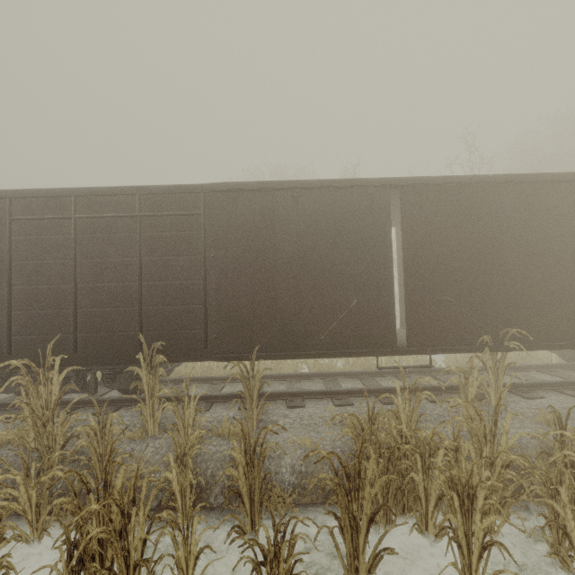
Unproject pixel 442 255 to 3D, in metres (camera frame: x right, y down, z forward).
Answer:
(3.23, -0.67, 6.00)

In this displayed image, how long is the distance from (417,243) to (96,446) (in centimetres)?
684

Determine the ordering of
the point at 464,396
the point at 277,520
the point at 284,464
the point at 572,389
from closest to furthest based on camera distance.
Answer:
the point at 277,520 < the point at 284,464 < the point at 464,396 < the point at 572,389

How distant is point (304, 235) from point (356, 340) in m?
2.41

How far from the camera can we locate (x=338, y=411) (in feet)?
19.5

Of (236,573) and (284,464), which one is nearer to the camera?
(236,573)

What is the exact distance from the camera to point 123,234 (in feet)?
19.6

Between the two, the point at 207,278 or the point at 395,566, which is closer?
the point at 395,566

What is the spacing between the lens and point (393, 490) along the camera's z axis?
3.83m

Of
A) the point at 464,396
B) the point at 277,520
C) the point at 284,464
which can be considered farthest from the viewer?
the point at 464,396

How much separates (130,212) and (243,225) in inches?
92.6

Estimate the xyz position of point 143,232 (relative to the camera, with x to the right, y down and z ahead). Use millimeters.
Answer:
(-2998, -1149, 5977)

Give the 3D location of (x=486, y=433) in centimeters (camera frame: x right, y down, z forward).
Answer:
(277, 203, 400)

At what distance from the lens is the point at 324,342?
5.90 metres

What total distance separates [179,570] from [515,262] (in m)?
7.47

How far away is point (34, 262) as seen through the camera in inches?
233

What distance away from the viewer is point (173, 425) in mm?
4730

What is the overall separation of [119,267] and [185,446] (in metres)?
3.83

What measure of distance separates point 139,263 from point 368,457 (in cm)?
546

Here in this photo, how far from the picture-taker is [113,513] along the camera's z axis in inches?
120

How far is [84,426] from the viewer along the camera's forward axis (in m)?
4.32

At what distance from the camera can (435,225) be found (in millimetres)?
6020

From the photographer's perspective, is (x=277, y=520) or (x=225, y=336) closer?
(x=277, y=520)
